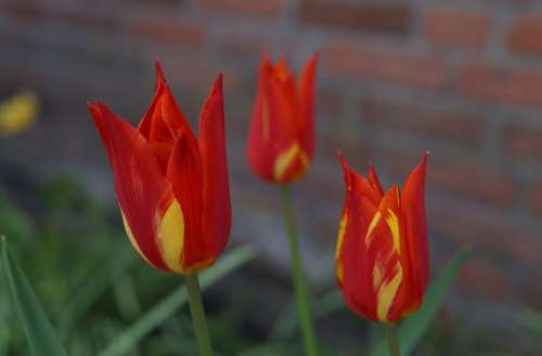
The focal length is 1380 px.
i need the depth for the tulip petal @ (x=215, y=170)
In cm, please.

48.4 cm.

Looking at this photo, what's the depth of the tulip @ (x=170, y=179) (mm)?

About 480 mm from the camera.

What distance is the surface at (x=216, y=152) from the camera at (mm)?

Its depth is about 482 mm.

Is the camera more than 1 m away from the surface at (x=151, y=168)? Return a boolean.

false

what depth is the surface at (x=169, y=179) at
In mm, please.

It's 480 mm away.

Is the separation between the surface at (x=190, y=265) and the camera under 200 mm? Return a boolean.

false

